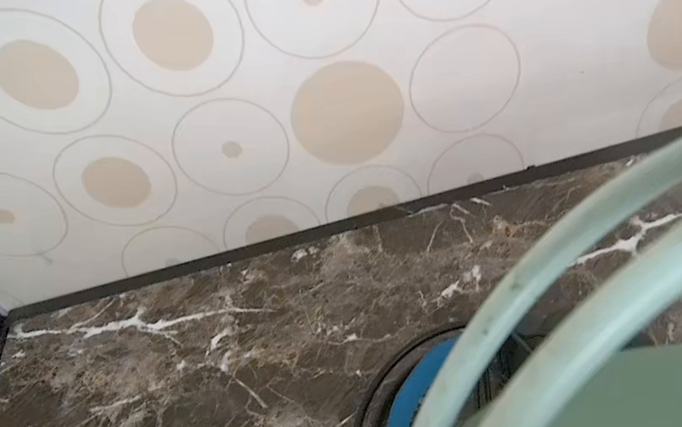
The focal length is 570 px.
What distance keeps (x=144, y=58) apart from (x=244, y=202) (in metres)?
0.163

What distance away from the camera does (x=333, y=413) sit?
1.491 ft

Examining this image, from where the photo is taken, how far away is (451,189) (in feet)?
1.927

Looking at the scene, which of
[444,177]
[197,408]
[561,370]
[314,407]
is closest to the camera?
[561,370]

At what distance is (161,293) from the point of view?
1.915ft

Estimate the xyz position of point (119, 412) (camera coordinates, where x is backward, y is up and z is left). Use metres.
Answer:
(-0.511, -0.165, 0.192)

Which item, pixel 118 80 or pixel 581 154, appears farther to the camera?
pixel 581 154

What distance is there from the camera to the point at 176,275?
23.48 inches

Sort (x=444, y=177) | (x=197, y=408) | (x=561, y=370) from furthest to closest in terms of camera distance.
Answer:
(x=444, y=177) → (x=197, y=408) → (x=561, y=370)

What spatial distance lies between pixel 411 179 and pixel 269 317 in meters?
0.197

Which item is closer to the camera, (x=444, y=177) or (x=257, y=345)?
(x=257, y=345)

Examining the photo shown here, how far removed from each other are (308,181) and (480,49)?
7.98 inches

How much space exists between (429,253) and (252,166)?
18.7cm

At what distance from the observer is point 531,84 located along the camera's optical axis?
1.727 ft

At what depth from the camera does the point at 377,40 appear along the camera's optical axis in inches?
19.01

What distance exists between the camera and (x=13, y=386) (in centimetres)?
56.0

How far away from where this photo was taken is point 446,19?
0.476 metres

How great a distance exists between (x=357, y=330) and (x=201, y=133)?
0.215 meters

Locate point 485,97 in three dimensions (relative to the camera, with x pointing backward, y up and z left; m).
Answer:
(-0.531, 0.101, -0.139)

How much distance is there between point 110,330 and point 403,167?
0.325 meters

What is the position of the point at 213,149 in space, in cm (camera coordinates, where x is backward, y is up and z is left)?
(-54.0, 5.3, 11.4)

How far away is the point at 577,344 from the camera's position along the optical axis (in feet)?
0.211

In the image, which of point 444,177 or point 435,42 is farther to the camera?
point 444,177
